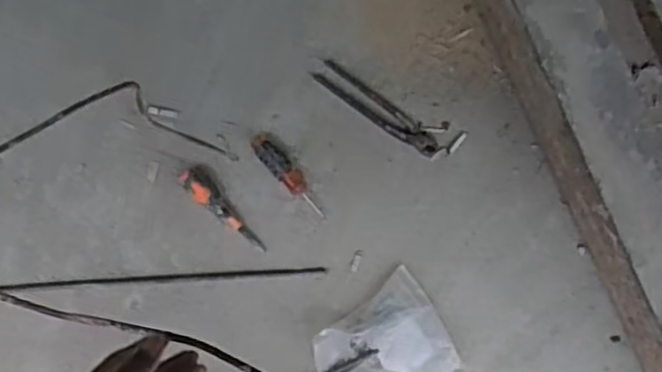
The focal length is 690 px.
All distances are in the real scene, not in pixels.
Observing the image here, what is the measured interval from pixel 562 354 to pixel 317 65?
0.581 m

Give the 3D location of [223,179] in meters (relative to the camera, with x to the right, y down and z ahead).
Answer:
(-0.156, -0.009, 1.010)

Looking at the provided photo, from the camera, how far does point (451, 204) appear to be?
1055mm

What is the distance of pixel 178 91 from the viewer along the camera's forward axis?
3.439 ft

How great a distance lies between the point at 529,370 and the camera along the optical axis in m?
1.047

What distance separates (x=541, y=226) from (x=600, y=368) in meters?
0.233

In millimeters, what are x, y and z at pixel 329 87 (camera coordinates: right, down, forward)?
(-2, -149, 1060)

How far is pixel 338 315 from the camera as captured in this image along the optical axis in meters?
1.025

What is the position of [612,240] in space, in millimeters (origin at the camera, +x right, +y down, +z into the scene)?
(388, 75, 941)

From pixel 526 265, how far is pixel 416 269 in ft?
0.566

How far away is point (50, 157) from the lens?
3.285ft

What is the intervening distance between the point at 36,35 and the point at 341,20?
450 mm

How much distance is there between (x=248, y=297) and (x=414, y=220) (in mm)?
272

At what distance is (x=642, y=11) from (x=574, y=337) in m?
0.506

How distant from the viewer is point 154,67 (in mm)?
1058

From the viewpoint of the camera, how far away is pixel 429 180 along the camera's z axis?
1054 millimetres

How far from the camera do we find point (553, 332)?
1.054 m

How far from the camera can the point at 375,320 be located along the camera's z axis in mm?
1010
